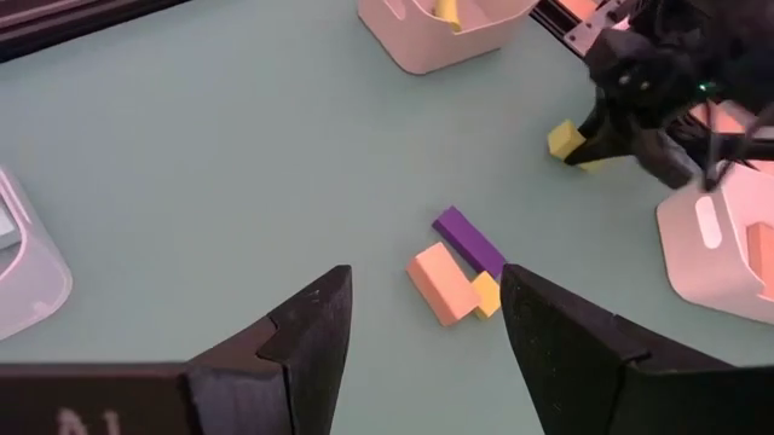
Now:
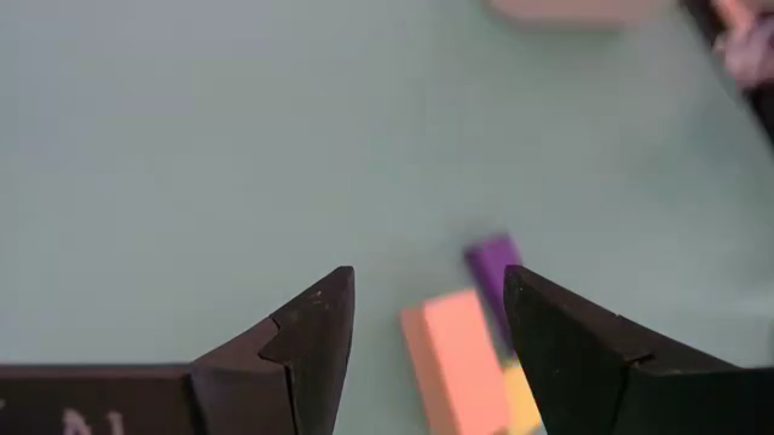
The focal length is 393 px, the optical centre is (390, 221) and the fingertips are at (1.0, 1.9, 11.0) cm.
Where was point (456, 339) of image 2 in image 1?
[438, 270]
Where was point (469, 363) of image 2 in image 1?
[450, 281]
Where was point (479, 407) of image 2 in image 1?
[462, 301]
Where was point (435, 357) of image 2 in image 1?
[431, 284]
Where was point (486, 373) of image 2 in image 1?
[462, 285]
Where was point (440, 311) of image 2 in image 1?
[424, 257]
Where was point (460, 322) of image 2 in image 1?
[437, 260]
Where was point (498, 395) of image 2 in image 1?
[472, 293]
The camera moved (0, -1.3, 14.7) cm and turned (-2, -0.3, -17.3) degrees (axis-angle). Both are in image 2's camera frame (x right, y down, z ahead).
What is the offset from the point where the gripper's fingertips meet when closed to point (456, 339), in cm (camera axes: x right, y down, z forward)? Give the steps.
In image 1: (438, 270)
Lens distortion: small
Without the rotation = (438, 270) rotated by (2, 0.3, 17.3) degrees = (425, 269)
Disparity in y = 269 - 339 = -70 px
Pixels from centre = 269 - 221 = 48 px
Depth = (focal length * move down - pixels from centre * move ahead) / disparity = (393 * (-1.3) - 48 * 14.7) / (-70) = (-510.9 - 705.6) / (-70) = -1216.5 / (-70) = 17.4 cm
Right of the camera = (x - centre x) * depth / focal length = (456 - 390) * 17.4 / 393 = 2.9 cm
Down from the camera = (y - centre y) * depth / focal length = (339 - 221) * 17.4 / 393 = 5.2 cm
Offset = (right, down, depth) - fingertips = (2.9, 5.2, 17.4) - (1.0, 1.9, 11.0) = (1.9, 3.3, 6.4) cm
Between the fingers? no
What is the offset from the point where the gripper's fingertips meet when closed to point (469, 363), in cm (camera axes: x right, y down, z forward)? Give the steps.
In image 1: (450, 281)
Lens distortion: small
Without the rotation = (450, 281) rotated by (2, 0.3, 17.3) degrees = (433, 283)
Disparity in y = 283 - 363 = -80 px
Pixels from centre = 283 - 221 = 62 px
Depth = (focal length * move down - pixels from centre * move ahead) / disparity = (393 * (-1.3) - 62 * 14.7) / (-80) = (-510.9 - 911.4) / (-80) = -1422.3 / (-80) = 17.8 cm
Right of the camera = (x - centre x) * depth / focal length = (469 - 390) * 17.8 / 393 = 3.6 cm
Down from the camera = (y - centre y) * depth / focal length = (363 - 221) * 17.8 / 393 = 6.4 cm
Offset = (right, down, depth) - fingertips = (3.6, 6.4, 17.8) - (1.0, 1.9, 11.0) = (2.6, 4.5, 6.8) cm
Between the fingers? no
